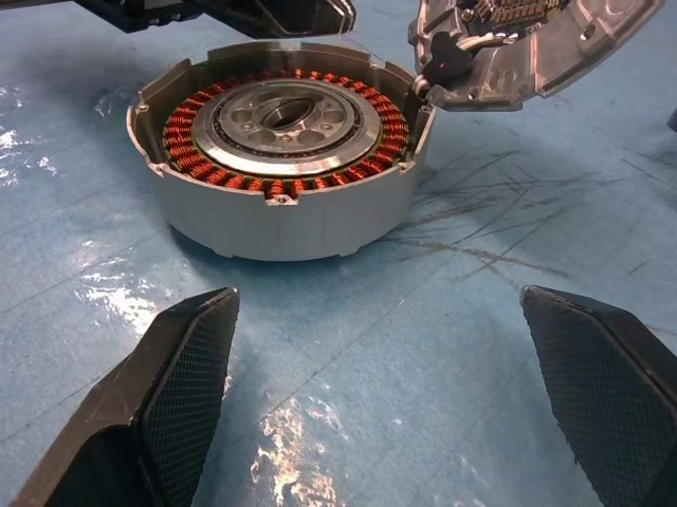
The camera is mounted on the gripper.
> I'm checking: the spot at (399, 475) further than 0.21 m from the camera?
No.
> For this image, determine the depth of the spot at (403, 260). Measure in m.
0.136 m.
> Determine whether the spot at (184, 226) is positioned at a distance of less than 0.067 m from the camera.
No.
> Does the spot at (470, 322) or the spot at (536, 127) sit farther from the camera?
The spot at (536, 127).
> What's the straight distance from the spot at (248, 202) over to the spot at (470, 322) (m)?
0.072 m.
